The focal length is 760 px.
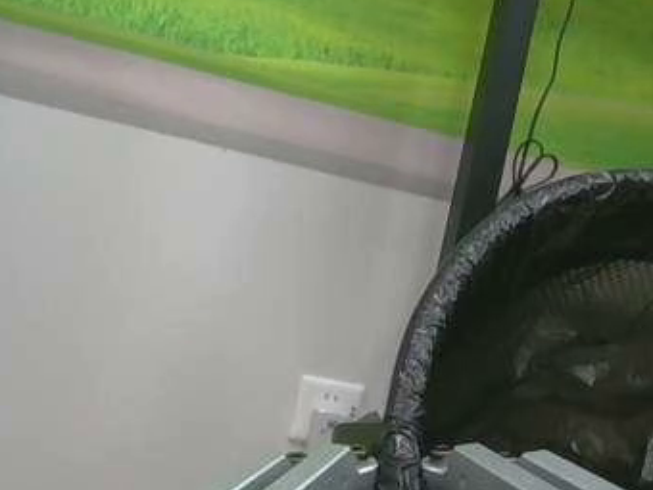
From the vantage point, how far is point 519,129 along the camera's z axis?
1.017 meters

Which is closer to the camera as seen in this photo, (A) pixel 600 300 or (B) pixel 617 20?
(A) pixel 600 300

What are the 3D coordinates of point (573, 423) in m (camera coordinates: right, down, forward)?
(0.085, 0.062, 0.256)

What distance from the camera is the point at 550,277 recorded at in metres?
0.253

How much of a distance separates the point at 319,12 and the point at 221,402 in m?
0.507

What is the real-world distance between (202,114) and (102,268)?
223 millimetres

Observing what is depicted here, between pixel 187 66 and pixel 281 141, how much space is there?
0.478ft

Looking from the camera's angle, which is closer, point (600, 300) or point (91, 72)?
point (600, 300)

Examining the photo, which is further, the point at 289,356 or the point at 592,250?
the point at 289,356

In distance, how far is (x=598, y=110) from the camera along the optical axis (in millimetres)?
1040

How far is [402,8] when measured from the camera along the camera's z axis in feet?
3.236

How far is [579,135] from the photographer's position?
3.393ft

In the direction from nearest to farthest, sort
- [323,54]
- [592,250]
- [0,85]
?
[592,250] < [0,85] < [323,54]

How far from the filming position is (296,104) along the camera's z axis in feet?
3.152

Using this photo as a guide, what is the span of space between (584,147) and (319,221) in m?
0.388

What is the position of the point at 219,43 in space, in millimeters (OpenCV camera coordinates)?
(-131, -249, 942)

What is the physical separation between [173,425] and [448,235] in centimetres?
40.8

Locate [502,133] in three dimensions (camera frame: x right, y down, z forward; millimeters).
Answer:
(201, -127, 860)

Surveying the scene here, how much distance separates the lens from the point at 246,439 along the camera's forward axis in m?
0.948

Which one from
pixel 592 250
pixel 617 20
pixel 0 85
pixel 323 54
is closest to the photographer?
pixel 592 250

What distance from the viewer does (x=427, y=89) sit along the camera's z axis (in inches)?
39.08

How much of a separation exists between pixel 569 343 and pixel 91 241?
75.2 cm

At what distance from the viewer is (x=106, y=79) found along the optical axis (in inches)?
36.12
